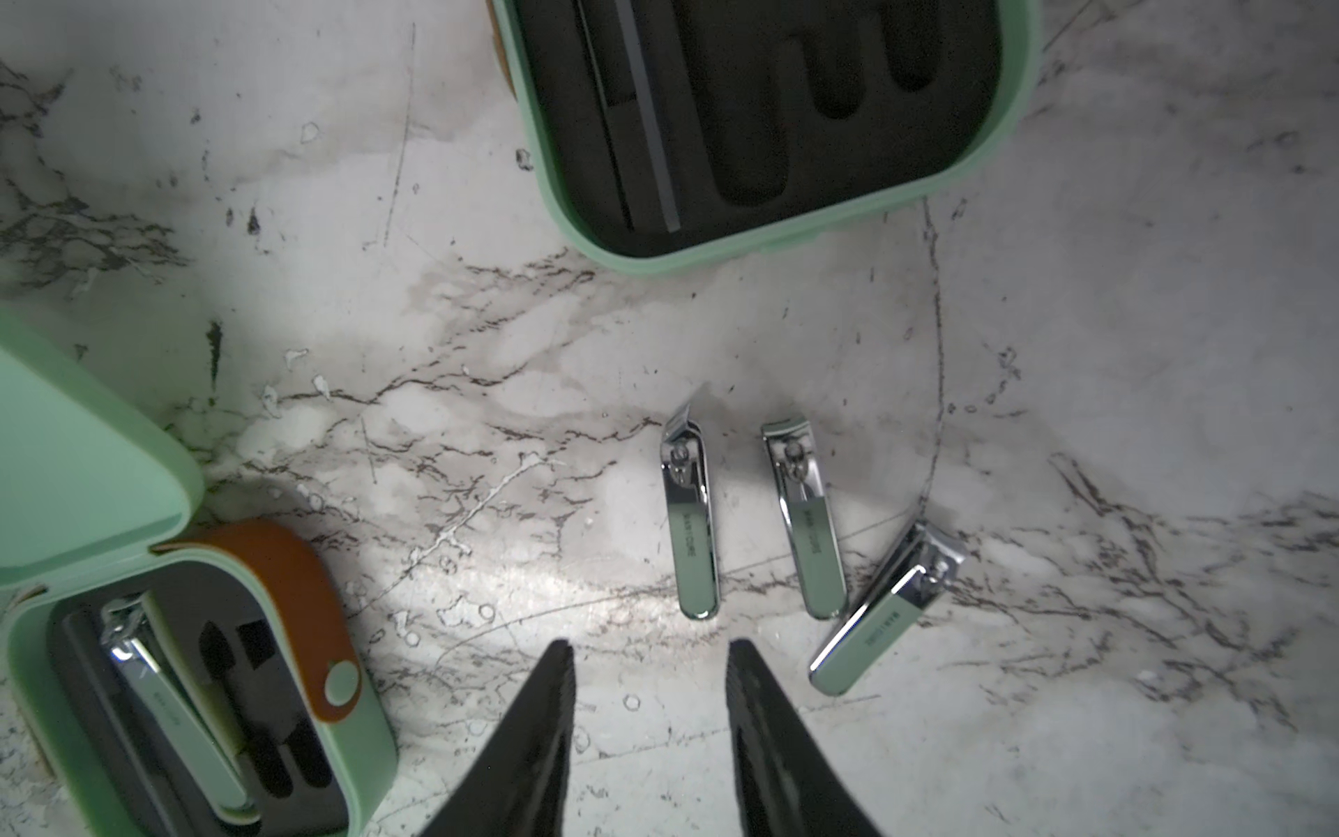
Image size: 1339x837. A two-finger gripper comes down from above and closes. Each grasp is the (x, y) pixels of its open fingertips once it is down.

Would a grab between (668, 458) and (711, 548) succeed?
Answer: No

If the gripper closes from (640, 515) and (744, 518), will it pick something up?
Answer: Yes

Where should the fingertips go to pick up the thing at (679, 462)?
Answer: [[633, 518], [752, 510]]

